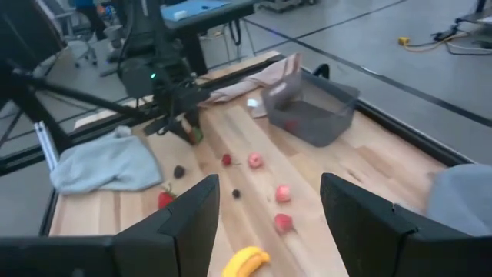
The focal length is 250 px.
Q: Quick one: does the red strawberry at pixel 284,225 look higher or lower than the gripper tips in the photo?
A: lower
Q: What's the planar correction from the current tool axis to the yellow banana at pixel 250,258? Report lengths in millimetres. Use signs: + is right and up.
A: [-6, -227]
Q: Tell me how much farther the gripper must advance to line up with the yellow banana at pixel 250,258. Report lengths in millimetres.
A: 179
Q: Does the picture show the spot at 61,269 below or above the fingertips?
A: below
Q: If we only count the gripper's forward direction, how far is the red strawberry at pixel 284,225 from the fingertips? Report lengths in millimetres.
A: 229
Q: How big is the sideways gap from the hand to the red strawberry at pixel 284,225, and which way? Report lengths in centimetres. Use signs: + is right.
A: 4.9
